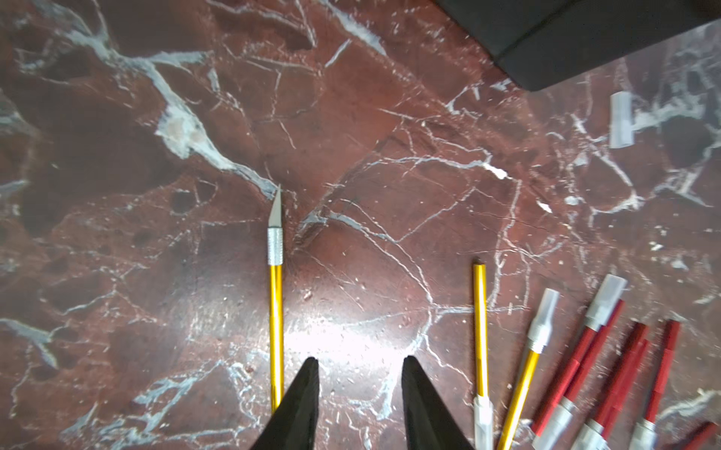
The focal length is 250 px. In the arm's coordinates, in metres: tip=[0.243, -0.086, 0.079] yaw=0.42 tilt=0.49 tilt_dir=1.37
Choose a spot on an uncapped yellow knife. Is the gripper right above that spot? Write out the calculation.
Uncapped yellow knife: at (275, 312)
Where the gripper would land: (327, 302)
Error right in the image ≈ -0.031 m
Error up in the image ≈ 0.000 m
Image right, in the arm's axes = (cos(yaw), sin(yaw)) = (cos(0.42), sin(0.42)) = (0.913, 0.408)
Image up, in the arm's axes = (-sin(yaw), cos(yaw)) = (-0.408, 0.913)
Move = error right × image right + error up × image up = -0.031 × (0.913, 0.408) + 0.000 × (-0.408, 0.913) = (-0.028, -0.013) m
New position = tip + move = (0.243, -0.086) + (-0.028, -0.013) = (0.215, -0.099) m
Length of the move = √((-0.028)² + (-0.013)²) = 0.031 m
Lined up (within 0.02 m)? 0.031 ≥ 0.02, so no
